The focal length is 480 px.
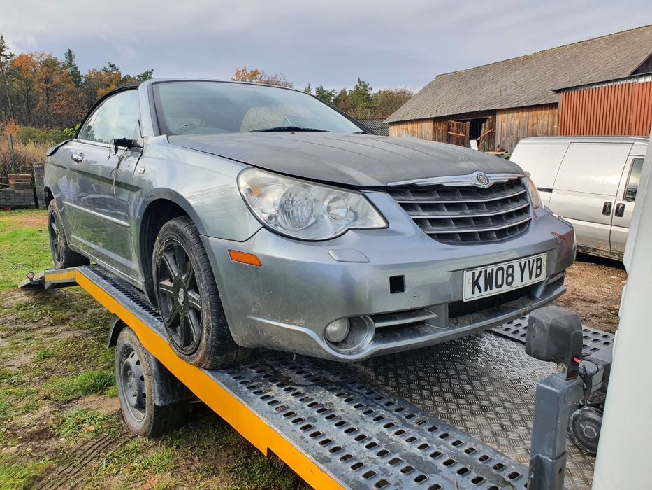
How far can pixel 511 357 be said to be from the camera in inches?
92.7

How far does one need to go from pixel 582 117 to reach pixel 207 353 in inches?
666

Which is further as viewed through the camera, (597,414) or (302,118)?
(302,118)

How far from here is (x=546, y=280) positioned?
2.17 metres

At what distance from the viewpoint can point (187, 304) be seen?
7.04 ft

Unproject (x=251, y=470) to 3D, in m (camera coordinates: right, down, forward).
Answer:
(-0.37, 1.11, 2.39)

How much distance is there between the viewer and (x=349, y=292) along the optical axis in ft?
5.39

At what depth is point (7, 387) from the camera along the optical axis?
3.30 metres

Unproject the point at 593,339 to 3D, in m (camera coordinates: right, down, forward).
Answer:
(1.35, 0.48, 2.44)

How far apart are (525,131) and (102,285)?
23820 millimetres

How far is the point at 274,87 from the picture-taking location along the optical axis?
3.42 meters

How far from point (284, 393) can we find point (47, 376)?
2.43 meters

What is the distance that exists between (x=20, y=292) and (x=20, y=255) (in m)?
2.46

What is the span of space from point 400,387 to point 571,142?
6.11m

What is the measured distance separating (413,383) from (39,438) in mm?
2134

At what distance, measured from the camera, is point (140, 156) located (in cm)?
255

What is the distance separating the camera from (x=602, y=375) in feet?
4.12

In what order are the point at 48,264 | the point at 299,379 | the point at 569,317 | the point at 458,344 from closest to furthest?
the point at 569,317 → the point at 299,379 → the point at 458,344 → the point at 48,264

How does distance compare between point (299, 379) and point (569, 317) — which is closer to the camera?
point (569, 317)

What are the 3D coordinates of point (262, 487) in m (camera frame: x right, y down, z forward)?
(-0.30, 1.13, 2.26)

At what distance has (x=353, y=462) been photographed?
59.1 inches

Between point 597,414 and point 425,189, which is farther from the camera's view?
point 425,189

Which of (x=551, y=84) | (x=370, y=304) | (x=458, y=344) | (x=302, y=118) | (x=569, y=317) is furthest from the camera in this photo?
(x=551, y=84)
